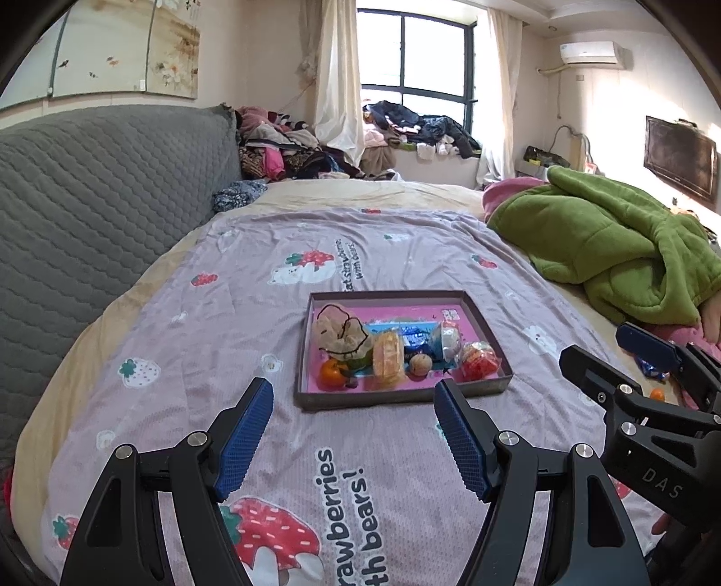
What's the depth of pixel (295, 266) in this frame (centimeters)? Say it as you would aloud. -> Sixty-four centimetres
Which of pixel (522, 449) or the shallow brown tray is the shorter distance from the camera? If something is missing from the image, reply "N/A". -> Pixel (522, 449)
